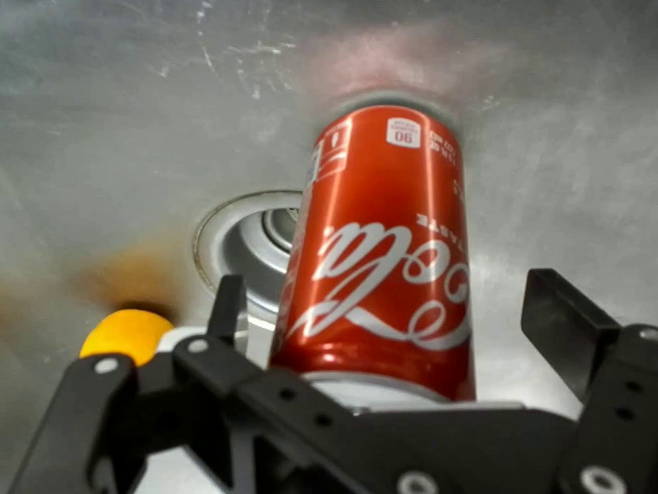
Q1. Jaw opening for the can, in mm?
A1. 52 millimetres

